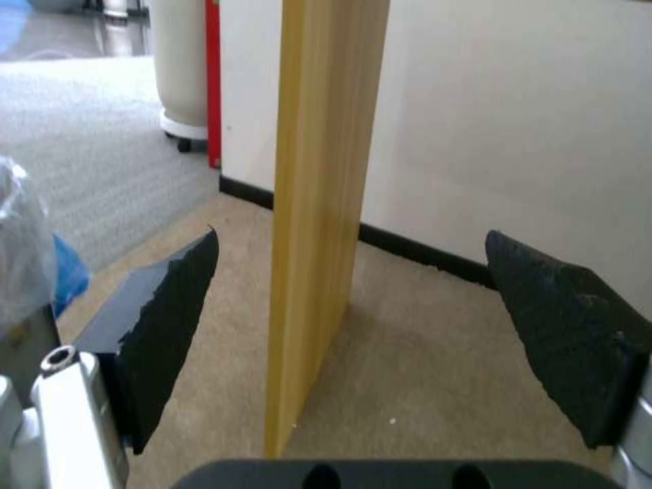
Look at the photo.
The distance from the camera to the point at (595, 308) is 7.8 cm.
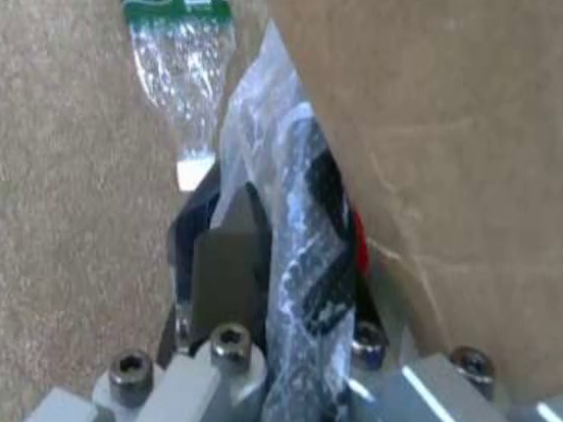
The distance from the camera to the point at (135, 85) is 40.4 cm.
